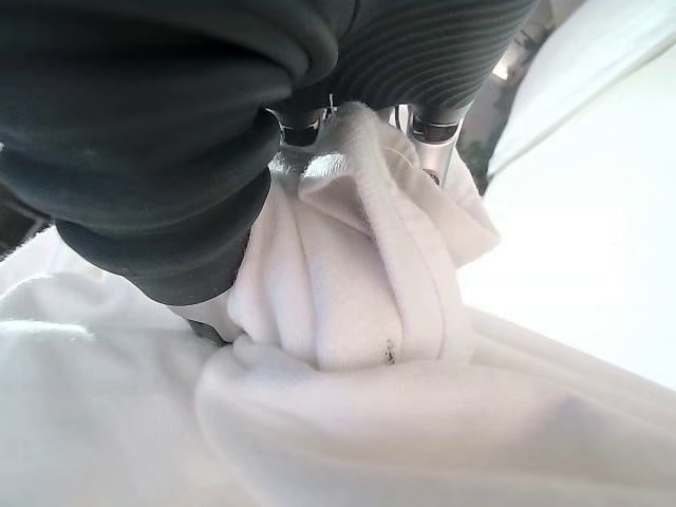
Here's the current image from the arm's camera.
Find the distance between the surface at (477, 31) and the camera. -> I'd estimate 6.9cm.
Depth to the surface at (350, 112), please. -> It's roughly 9.4cm from the lens.
In this picture, how far from the camera is the surface at (445, 117)? -> Depth: 9.9cm.
Estimate how far the surface at (477, 31) lies from the surface at (350, 112) in the physical scene. -> Roughly 3.5cm.
between the surface at (315, 41) and the surface at (426, 88) which is further from camera -> The surface at (426, 88) lies farther out.
